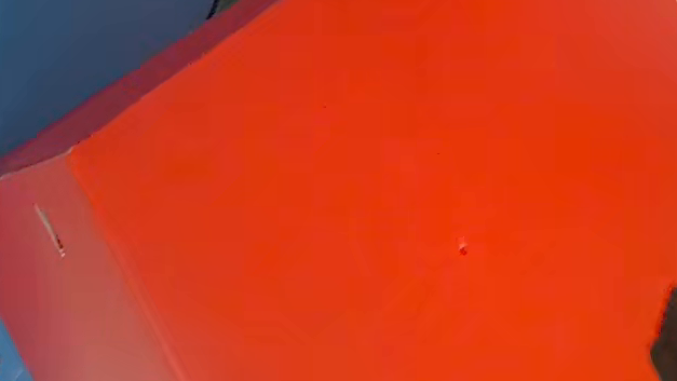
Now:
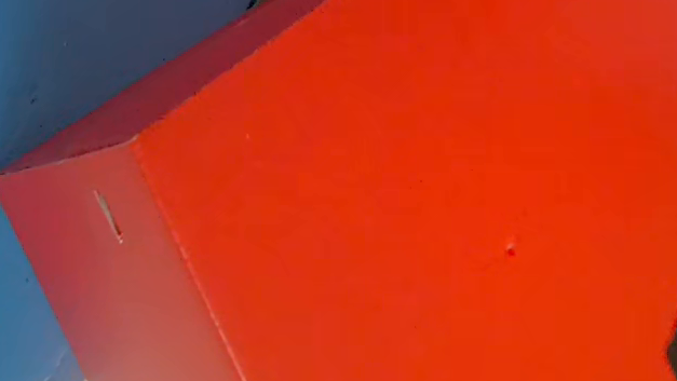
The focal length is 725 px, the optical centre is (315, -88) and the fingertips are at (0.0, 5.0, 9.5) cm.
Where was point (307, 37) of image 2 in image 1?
[258, 40]
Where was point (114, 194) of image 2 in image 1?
[54, 207]
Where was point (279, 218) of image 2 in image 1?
[224, 225]
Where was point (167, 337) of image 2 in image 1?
[114, 350]
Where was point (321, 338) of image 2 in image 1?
[266, 341]
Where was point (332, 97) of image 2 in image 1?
[277, 102]
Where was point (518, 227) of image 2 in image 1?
[472, 225]
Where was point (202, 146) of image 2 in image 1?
[142, 155]
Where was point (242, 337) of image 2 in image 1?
[183, 342]
